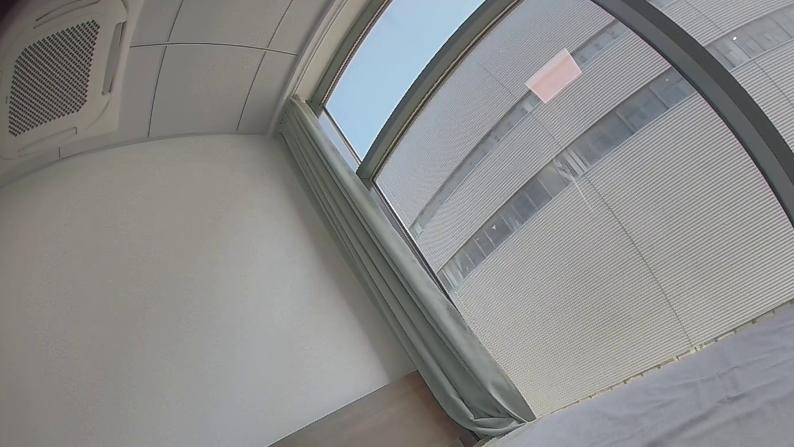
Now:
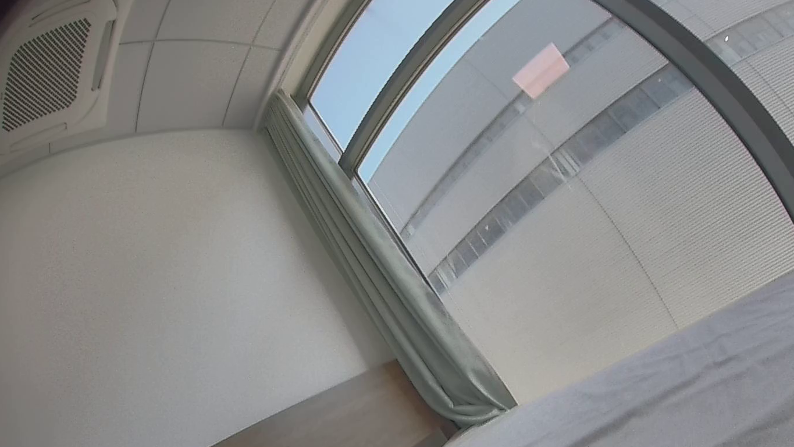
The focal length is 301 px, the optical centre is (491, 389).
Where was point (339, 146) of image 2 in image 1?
[358, 155]
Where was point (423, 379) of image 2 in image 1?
[444, 391]
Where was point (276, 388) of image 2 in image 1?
[302, 401]
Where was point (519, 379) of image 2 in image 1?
[533, 387]
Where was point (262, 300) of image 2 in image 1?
[285, 312]
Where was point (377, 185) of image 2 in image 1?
[396, 197]
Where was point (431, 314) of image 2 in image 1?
[451, 326]
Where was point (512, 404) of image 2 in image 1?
[531, 417]
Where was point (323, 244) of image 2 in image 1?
[342, 254]
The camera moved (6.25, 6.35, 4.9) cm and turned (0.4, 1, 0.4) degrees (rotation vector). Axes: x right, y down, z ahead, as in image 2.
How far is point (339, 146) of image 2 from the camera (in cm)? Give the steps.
Same point in image 1: (358, 155)
Lens distortion: too large to triangulate
Estimated depth ~ 138.7 cm
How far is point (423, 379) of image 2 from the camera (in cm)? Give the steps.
Same point in image 1: (444, 391)
Lens distortion: small
Corrected for the turn = (444, 391) rotated by (-0.4, -1, -0.4) degrees = (439, 393)
Parallax in x = 439 - 423 = 16 px
Pixels from centre = 439 - 491 = -52 px
Depth = (focal length * move right - pixels from centre * move ahead) / parallax = (301 * 6.25 - (-52) * 4.9) / 16 = (1881.25 - (-254.8)) / 16 = 2136.05 / 16 = 133.5 cm
